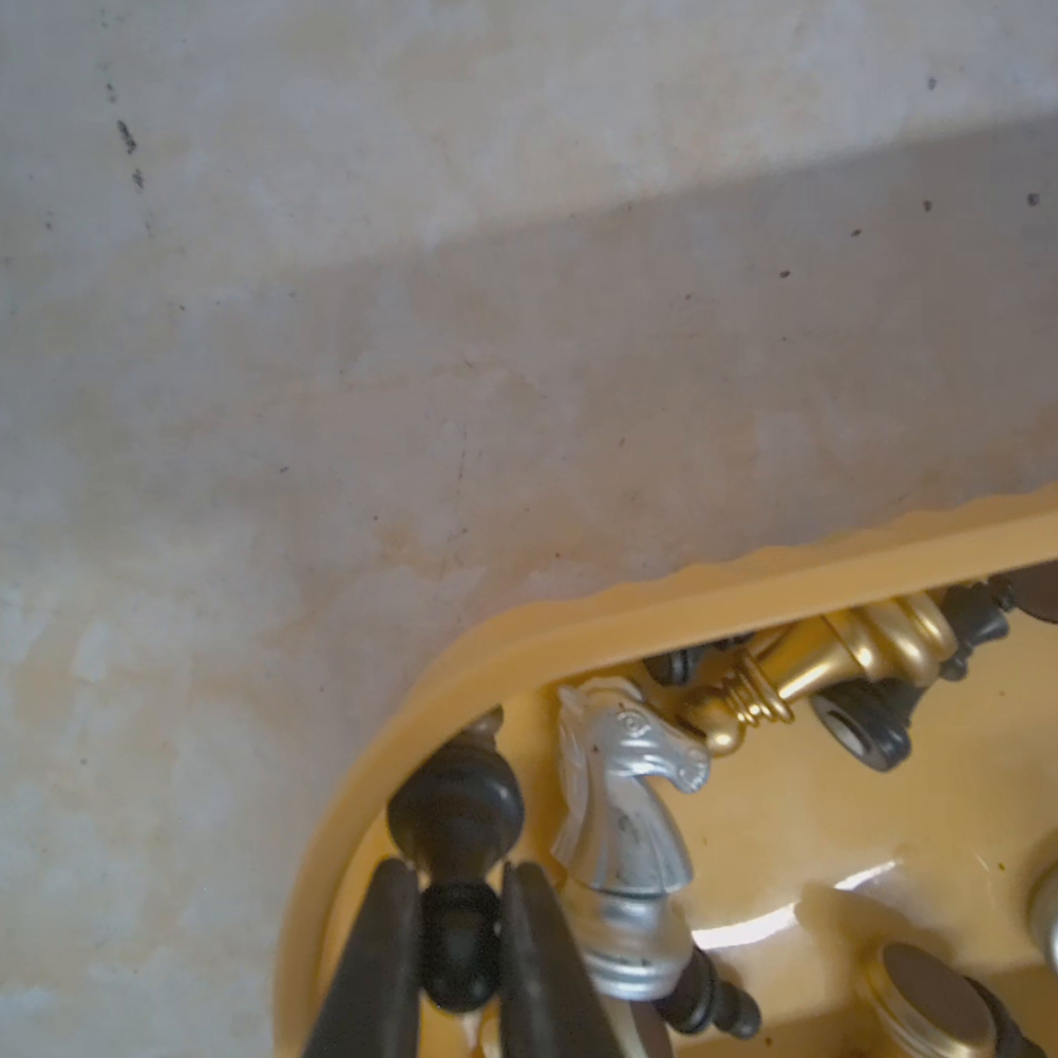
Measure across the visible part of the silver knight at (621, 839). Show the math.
Actual size ~ 2.4 cm
Edge pixels: (557, 837), (685, 842)
Apparent size = sqrt((685 - 557)**2 + (842 - 837)**2) = 128 px
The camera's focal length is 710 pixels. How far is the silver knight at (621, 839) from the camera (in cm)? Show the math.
Distance from the camera = focal length * actual size / apparent size = 710 * 2.4 / 128 = 13.3 cm
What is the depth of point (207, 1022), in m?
0.16
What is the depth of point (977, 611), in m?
0.14
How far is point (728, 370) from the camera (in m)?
0.15
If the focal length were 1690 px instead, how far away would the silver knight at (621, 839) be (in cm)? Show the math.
Distance from the camera = focal length * actual size / apparent size = 1690 * 2.4 / 128 = 31.7 cm
